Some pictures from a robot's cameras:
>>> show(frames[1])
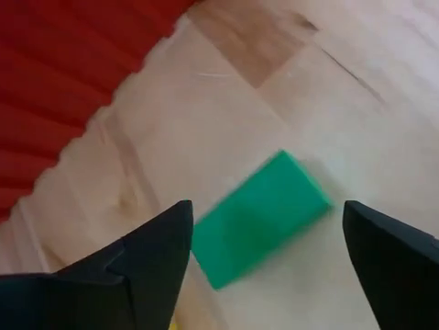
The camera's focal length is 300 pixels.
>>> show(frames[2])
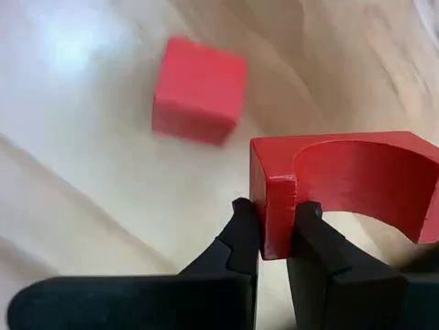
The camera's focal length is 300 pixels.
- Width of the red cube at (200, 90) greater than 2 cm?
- Yes
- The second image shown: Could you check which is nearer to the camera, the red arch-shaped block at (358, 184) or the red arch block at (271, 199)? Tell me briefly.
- The red arch block.
